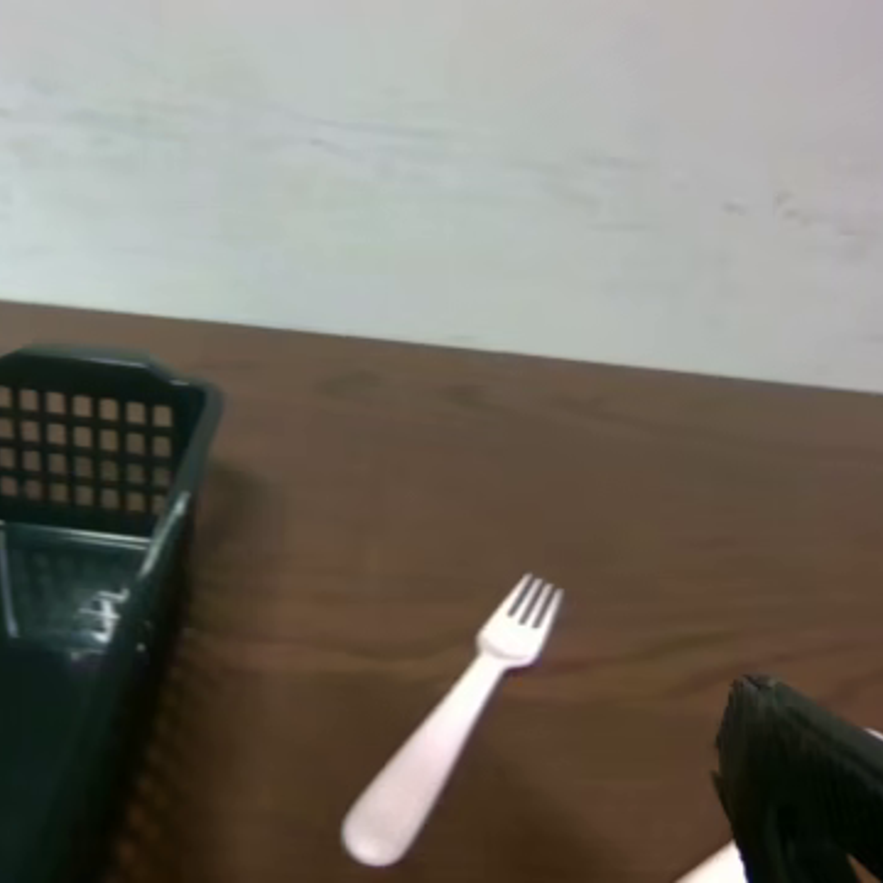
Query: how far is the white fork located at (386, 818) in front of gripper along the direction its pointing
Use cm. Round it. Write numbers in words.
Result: Twelve centimetres.
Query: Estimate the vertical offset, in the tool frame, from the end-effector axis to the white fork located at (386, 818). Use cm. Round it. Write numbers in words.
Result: Sixteen centimetres down.
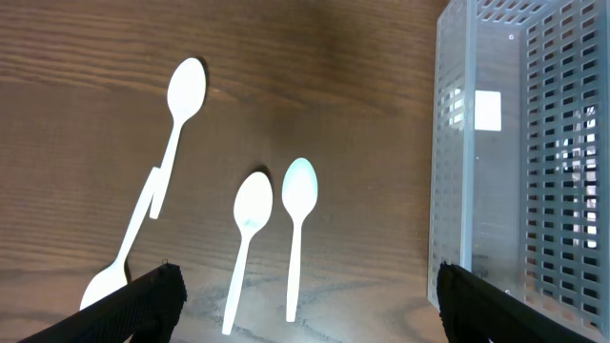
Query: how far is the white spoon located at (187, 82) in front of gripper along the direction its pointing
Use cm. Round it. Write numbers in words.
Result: Twenty-six centimetres.
